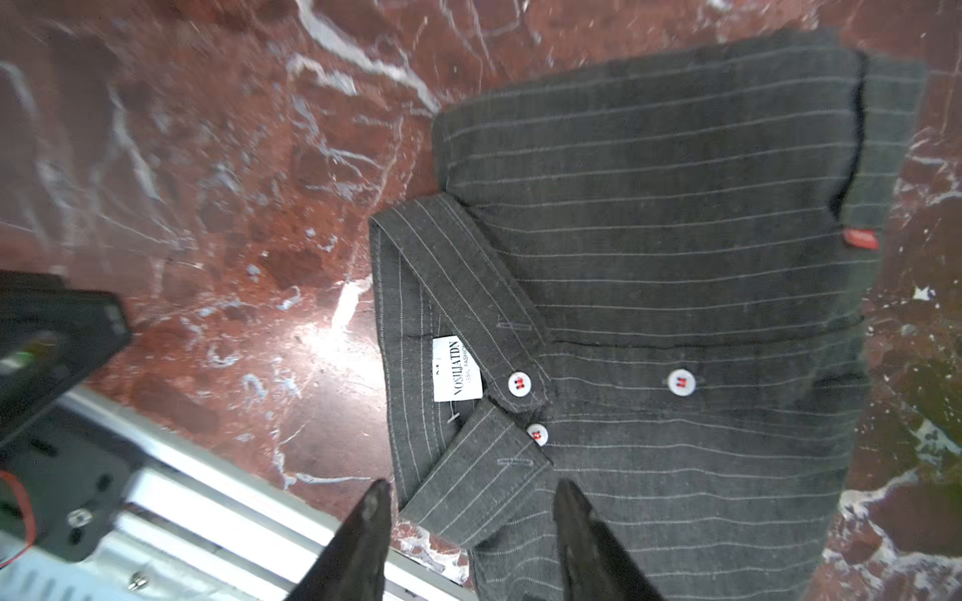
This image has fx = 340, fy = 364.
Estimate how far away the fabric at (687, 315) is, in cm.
16.9
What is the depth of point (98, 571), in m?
0.20
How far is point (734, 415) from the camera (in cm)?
16.5
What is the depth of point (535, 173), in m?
0.16
